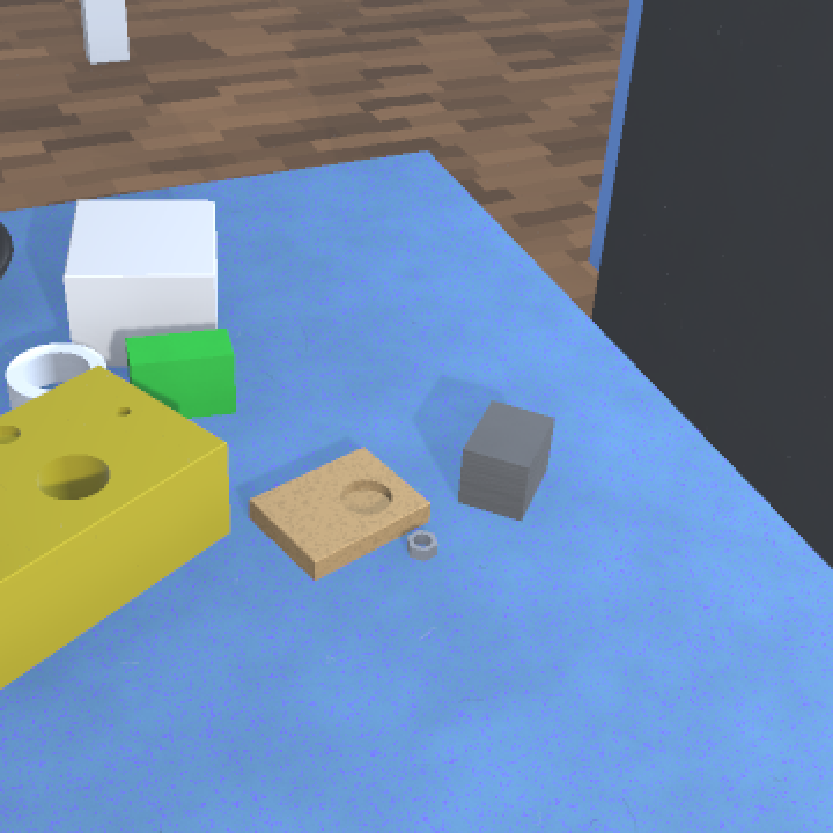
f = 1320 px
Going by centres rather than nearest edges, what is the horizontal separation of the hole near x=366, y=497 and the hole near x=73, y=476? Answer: around 128 mm
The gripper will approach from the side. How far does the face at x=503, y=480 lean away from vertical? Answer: around 0 deg
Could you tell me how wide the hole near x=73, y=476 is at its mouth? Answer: around 29 mm
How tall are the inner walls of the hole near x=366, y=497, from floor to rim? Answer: around 6 mm
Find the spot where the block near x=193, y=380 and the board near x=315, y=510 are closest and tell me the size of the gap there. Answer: around 71 mm
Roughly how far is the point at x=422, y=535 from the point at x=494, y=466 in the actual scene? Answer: around 47 mm
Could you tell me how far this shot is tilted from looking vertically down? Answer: around 52 deg
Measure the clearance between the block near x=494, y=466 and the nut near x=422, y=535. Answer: around 32 mm
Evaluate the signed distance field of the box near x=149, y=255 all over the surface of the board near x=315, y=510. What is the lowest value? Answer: around 111 mm
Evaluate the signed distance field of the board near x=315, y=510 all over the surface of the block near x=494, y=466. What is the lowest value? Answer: around 20 mm
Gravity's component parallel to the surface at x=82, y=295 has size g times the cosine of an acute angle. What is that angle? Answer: around 0 deg
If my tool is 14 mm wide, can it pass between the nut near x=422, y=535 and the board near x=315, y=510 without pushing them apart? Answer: no
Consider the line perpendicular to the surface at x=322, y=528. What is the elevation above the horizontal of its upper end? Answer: around 90 deg
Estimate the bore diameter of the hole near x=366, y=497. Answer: around 25 mm
